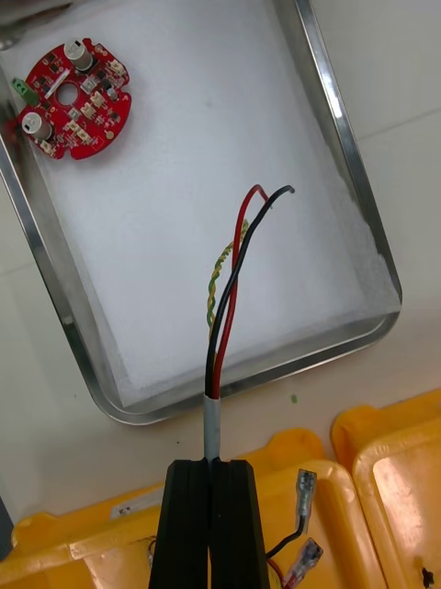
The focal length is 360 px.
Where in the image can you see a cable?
[233, 278]

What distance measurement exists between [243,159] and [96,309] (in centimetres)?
17.5

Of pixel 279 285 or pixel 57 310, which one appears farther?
pixel 279 285

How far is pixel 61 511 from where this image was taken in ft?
1.089

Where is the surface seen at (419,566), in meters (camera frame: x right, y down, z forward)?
(0.193, 0.254, 0.335)

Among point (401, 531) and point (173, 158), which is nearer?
point (173, 158)

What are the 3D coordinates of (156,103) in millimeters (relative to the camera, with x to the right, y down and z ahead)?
(-45, -154, 291)

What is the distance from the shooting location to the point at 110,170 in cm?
29.5

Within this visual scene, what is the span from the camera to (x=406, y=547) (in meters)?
0.333

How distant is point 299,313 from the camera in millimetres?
306

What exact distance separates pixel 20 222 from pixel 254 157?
18.9 centimetres

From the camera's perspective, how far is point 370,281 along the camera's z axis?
29.8 centimetres

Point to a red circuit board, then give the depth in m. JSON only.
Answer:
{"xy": [69, 97], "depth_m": 0.285}

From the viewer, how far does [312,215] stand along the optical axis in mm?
300

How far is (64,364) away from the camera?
31.8cm

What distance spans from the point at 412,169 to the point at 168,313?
0.238 m

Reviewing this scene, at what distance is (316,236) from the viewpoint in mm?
301

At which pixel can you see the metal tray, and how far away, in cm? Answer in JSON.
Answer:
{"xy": [351, 166], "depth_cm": 27.4}

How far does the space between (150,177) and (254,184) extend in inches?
3.38

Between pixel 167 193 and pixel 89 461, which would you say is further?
pixel 89 461
